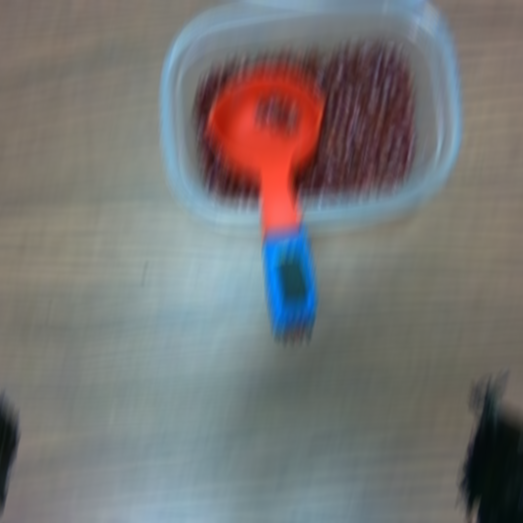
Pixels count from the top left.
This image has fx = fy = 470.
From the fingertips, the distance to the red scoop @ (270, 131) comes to 23.3 cm.
